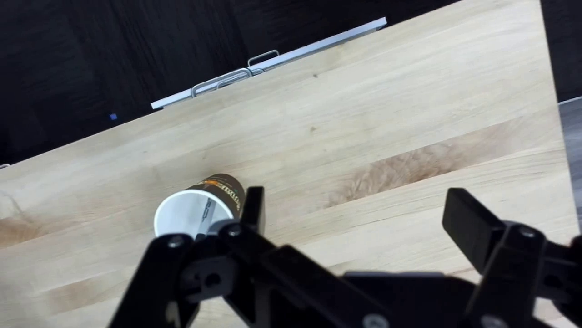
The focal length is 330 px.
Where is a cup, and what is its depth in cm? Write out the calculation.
Pixel: (178, 215)
Endpoints: (154, 230), (243, 188)
Size in the image = sqrt((243 - 154)^2 + (230 - 188)^2) = 98 px
True size ≈ 11.5 cm
Depth = focal length * true size / size in the image = 330 * 11.5 / 98 = 38.7 cm
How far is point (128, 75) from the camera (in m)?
1.313
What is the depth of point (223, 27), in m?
1.260
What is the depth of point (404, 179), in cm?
43.6
